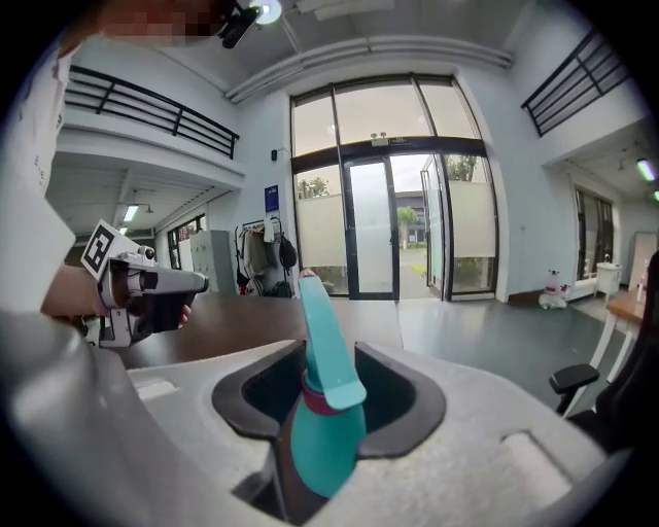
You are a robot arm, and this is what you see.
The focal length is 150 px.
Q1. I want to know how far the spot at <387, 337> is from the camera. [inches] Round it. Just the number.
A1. 15

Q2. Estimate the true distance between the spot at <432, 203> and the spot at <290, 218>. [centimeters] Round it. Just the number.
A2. 248

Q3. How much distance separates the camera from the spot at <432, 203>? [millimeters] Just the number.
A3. 2319

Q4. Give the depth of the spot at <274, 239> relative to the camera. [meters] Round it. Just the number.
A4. 2.43

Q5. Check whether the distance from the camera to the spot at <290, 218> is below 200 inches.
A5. yes

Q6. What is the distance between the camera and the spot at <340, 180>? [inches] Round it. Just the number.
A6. 93

